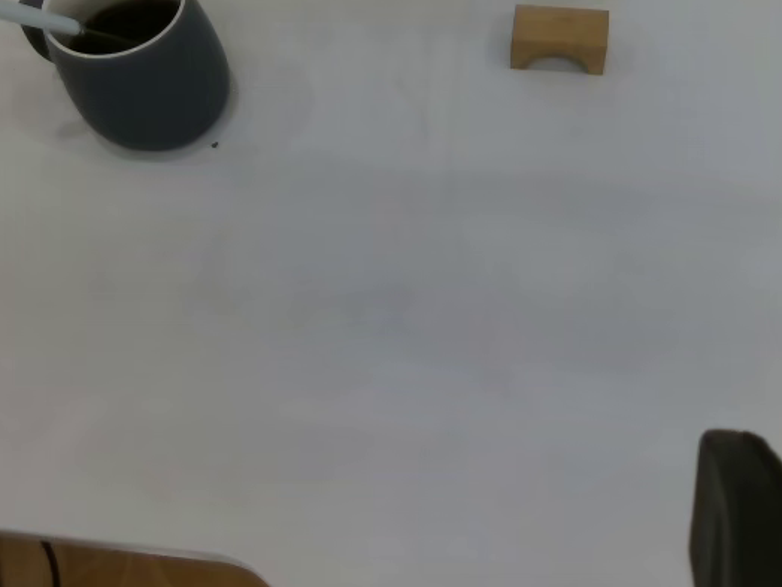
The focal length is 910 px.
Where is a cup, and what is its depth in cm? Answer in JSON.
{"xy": [151, 96], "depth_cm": 52.1}
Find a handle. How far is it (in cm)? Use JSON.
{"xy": [39, 42], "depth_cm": 54.3}
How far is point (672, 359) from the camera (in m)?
0.489
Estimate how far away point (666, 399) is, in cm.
47.8
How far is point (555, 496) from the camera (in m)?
0.453
